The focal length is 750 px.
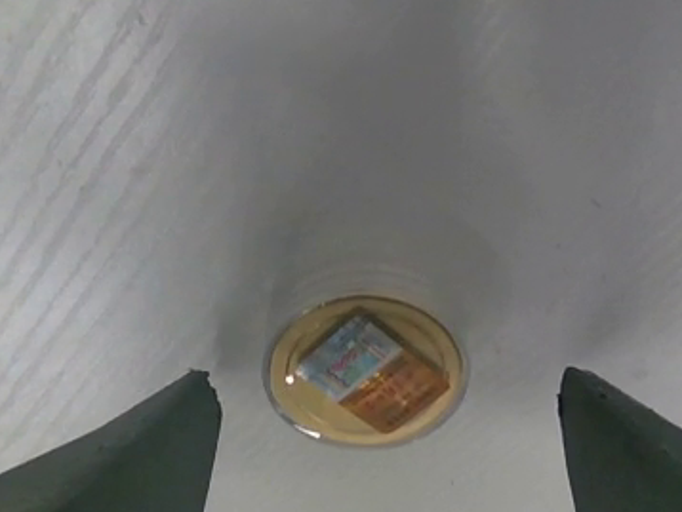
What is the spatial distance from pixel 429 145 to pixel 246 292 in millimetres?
46

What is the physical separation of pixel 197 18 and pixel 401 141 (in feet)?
0.13

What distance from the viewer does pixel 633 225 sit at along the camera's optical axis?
0.14m

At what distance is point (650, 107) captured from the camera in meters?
0.13

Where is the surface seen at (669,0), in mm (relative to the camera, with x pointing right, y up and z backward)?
(52, 41, -117)

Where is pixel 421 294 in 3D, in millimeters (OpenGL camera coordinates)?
(16, -8, -147)

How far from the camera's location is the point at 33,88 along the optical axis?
0.420 feet

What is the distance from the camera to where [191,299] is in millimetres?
149

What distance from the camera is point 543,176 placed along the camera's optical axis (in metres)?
0.13

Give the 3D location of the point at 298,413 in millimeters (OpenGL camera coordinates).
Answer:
(-8, -31, -146)

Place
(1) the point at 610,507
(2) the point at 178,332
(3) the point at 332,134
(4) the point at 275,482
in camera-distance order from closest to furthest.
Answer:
(1) the point at 610,507 → (3) the point at 332,134 → (2) the point at 178,332 → (4) the point at 275,482

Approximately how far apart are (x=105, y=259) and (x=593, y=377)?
94mm

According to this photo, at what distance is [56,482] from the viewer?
8.9 cm

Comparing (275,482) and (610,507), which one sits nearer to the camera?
(610,507)

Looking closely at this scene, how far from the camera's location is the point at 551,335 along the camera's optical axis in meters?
0.15

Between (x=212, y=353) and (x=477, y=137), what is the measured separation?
0.229 ft

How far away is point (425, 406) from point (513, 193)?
0.04m

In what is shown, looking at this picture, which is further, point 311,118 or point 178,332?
point 178,332

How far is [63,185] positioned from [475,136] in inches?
2.91

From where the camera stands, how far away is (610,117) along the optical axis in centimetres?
12.7

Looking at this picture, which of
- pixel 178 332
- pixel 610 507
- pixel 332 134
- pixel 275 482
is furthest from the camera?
pixel 275 482

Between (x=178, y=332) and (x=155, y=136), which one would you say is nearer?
(x=155, y=136)

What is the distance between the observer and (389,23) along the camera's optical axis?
0.396 feet
